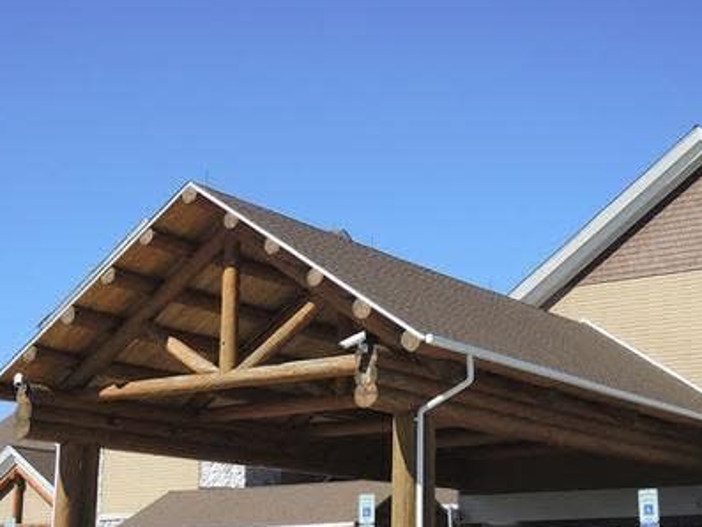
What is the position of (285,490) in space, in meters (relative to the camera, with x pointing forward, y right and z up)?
(34.41, -1.60, -5.60)

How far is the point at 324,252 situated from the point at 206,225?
2021 millimetres

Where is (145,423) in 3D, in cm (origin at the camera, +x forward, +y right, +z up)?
(2331, -339, -265)

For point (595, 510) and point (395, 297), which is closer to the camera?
point (395, 297)

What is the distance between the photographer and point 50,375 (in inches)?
866

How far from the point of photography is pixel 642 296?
2949cm

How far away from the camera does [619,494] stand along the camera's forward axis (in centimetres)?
2749

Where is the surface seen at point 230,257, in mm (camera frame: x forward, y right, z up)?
(20050, -1720, 90)

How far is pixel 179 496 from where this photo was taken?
3768 centimetres

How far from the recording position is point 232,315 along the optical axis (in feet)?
65.2

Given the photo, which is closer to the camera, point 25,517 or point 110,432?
point 110,432

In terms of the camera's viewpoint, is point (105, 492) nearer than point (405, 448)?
No

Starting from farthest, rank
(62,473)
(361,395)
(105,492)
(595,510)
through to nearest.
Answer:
1. (105,492)
2. (595,510)
3. (62,473)
4. (361,395)

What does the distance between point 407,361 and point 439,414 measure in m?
1.09

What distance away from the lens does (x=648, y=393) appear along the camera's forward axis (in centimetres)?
2263

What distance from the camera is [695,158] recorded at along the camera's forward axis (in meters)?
29.2

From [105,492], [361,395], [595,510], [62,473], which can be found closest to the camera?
[361,395]

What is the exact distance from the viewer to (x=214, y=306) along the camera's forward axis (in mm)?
22211

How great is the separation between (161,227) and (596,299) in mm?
12768

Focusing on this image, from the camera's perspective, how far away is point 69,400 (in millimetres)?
22006

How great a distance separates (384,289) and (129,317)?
15.6 ft

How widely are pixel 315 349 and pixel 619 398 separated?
5.02m

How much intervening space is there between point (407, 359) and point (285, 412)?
4019mm
